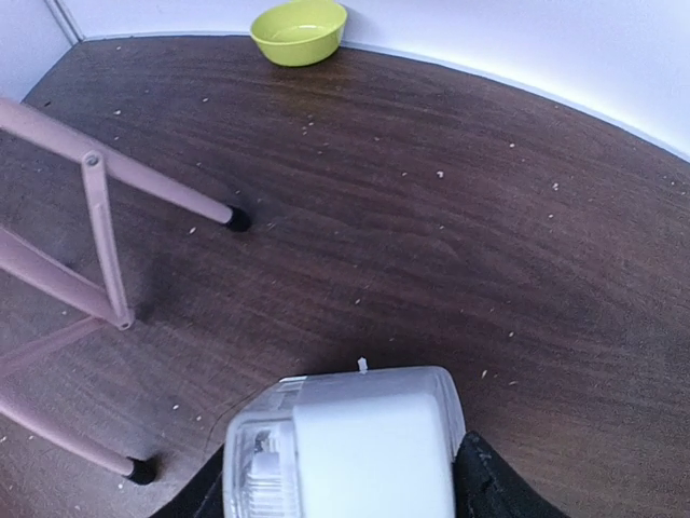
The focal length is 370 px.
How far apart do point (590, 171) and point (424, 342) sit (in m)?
0.246

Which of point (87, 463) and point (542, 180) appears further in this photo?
point (542, 180)

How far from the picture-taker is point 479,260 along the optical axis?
0.277 metres

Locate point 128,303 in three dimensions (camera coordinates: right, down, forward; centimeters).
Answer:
(-19.4, 4.1, 27.9)

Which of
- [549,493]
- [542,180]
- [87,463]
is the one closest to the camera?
[549,493]

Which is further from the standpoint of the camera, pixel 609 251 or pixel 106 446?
pixel 609 251

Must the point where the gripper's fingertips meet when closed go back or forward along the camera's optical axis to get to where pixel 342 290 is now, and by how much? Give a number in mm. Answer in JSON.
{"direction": "forward", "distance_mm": 181}

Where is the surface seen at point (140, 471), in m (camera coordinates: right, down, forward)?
(-0.153, 0.156, 0.204)

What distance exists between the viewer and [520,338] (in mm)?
248

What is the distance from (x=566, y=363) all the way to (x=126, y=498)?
36.0 centimetres

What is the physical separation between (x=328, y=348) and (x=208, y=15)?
1.701ft

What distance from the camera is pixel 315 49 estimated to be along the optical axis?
0.350m

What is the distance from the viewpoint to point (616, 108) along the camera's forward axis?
342 mm

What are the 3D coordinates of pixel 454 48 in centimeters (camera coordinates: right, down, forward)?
(12.6, -25.3, 38.3)

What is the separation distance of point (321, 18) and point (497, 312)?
0.387 m

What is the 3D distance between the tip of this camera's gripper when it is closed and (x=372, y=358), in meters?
0.160

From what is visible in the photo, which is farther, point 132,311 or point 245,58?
point 245,58

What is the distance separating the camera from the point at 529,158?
31.7 cm

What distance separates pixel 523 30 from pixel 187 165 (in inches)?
15.44

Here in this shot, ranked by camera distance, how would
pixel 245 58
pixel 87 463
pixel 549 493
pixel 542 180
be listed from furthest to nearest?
1. pixel 245 58
2. pixel 542 180
3. pixel 87 463
4. pixel 549 493

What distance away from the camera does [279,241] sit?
0.965 ft

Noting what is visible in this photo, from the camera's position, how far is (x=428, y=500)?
49 millimetres

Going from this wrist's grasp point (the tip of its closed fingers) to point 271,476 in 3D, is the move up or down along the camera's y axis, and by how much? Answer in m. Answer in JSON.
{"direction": "up", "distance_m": 0.017}

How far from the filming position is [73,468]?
0.709ft

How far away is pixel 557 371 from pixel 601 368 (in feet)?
0.136

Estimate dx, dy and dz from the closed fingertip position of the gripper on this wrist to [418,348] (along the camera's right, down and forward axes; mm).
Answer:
(47, 10, 160)

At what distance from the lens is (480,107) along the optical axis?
1.138 feet
